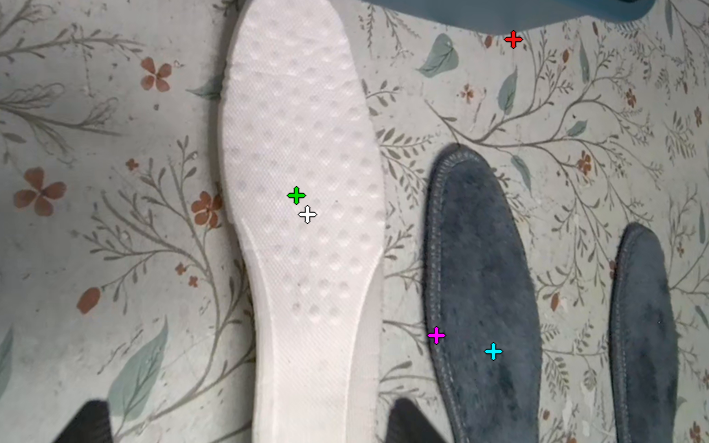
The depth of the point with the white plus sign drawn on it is 18.6 cm.
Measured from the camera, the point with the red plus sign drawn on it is 29.6 cm away.
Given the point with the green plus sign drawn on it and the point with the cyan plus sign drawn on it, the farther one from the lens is the point with the cyan plus sign drawn on it.
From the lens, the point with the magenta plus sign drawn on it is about 23.9 cm away.
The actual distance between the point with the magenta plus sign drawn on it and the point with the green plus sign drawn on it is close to 10.1 cm.
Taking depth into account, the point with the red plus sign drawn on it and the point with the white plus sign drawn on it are 18.6 cm apart.
